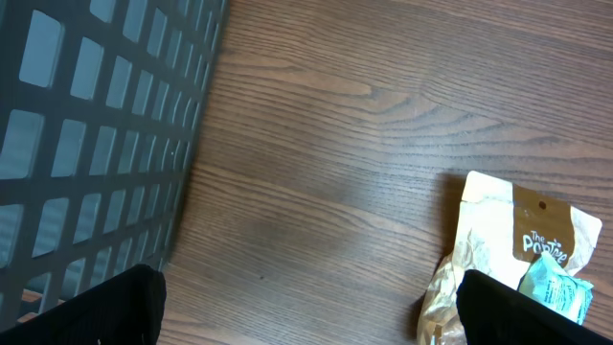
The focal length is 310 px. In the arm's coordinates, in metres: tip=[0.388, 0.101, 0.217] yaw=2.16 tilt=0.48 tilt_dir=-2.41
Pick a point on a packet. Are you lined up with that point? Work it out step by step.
Packet: at (560, 291)
Where the gripper would land: (321, 210)
Gap right in the picture ≈ 0.185 m
Gap up in the picture ≈ -0.053 m
Picture right, in the arm's axes = (cos(yaw), sin(yaw)) = (cos(2.16), sin(2.16)) = (-0.556, 0.831)
Picture up, in the arm's axes = (-sin(yaw), cos(yaw)) = (-0.831, -0.556)
Move = gap right * picture right + gap up * picture up = 0.185 * (-0.556, 0.831) + (-0.053) * (-0.831, -0.556) = (-0.059, 0.183) m
Target = tip + move = (0.388, 0.101) + (-0.059, 0.183) = (0.329, 0.284) m
Length of the move = sqrt((-0.059)^2 + 0.183^2) = 0.192 m
Lined up (within 0.02 m)? 0.192 >= 0.02, so no
